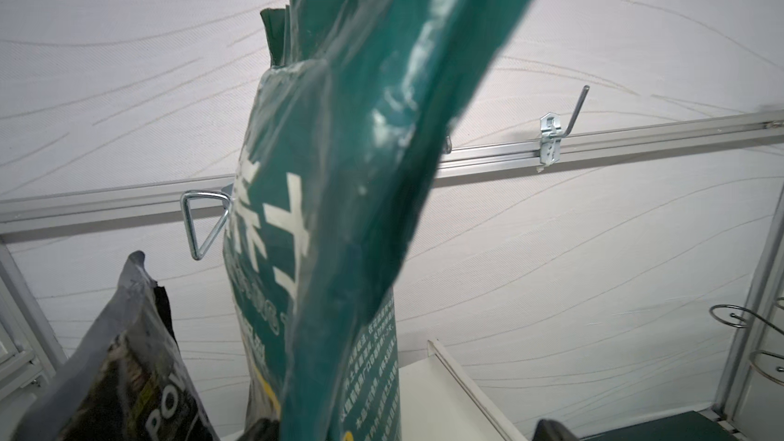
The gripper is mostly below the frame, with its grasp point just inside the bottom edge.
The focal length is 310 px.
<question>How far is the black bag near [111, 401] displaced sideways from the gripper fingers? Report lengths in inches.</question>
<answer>Probably 3.9 in to the left.</answer>
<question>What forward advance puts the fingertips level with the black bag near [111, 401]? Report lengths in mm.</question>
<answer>About 11 mm.</answer>
